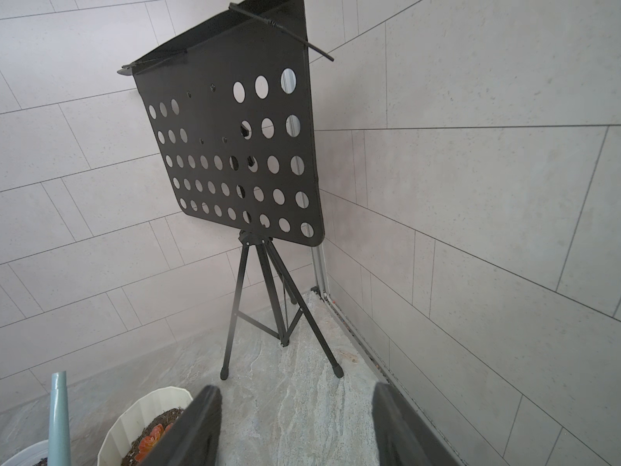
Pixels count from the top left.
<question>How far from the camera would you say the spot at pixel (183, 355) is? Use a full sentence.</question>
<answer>Judging by eye, the spot at pixel (183, 355) is 65.5 centimetres from the camera.</answer>
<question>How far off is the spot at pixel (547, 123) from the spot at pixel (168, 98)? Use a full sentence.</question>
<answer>The distance of the spot at pixel (168, 98) from the spot at pixel (547, 123) is about 51.3 centimetres.</answer>
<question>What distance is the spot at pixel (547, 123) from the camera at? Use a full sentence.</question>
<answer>From where the picture was taken, the spot at pixel (547, 123) is about 23.0 centimetres away.</answer>
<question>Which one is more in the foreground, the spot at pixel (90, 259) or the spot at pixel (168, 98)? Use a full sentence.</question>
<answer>The spot at pixel (90, 259) and the spot at pixel (168, 98) differ in depth, and the closer of them is the spot at pixel (168, 98).</answer>
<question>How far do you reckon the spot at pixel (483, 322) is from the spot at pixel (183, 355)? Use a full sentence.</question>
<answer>The estimated distance from the spot at pixel (183, 355) to the spot at pixel (483, 322) is 66.8 centimetres.</answer>
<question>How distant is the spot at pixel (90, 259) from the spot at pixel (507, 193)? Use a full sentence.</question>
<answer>The distance from the spot at pixel (507, 193) to the spot at pixel (90, 259) is 78.9 centimetres.</answer>
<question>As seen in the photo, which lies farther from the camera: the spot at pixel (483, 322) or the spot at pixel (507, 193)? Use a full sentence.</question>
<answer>Given the spot at pixel (483, 322) and the spot at pixel (507, 193), the farther one from the lens is the spot at pixel (483, 322).</answer>
